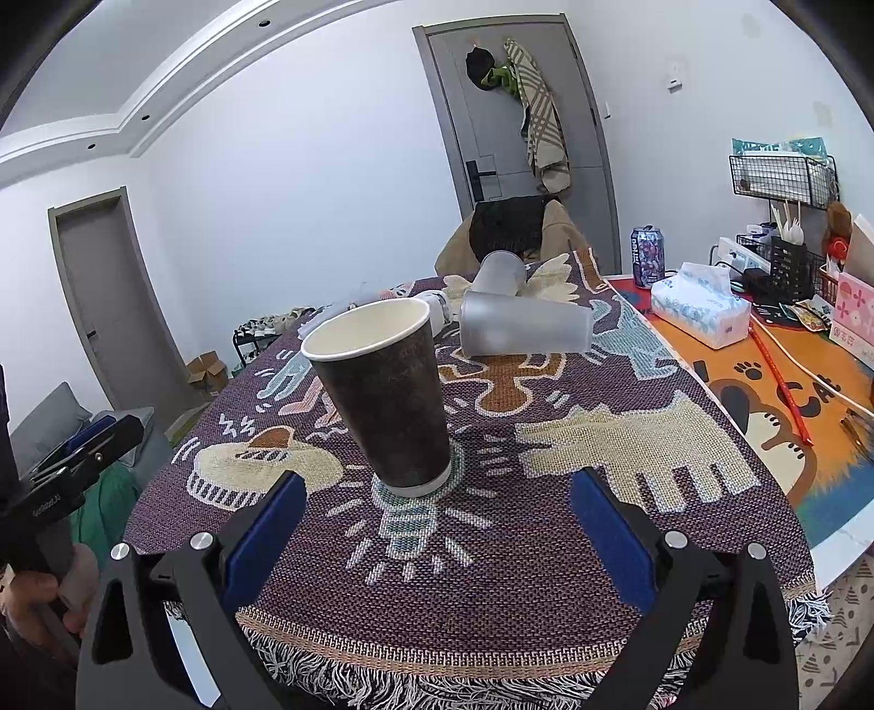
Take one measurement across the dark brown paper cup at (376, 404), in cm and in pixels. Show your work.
Actual span ~ 14.1 cm
Endpoints: (361, 307), (390, 489)
Span in the image = sqrt((390 - 361)**2 + (489 - 307)**2) = 184 px
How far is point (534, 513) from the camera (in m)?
0.213
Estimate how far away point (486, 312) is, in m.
0.376
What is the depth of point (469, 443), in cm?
29.1
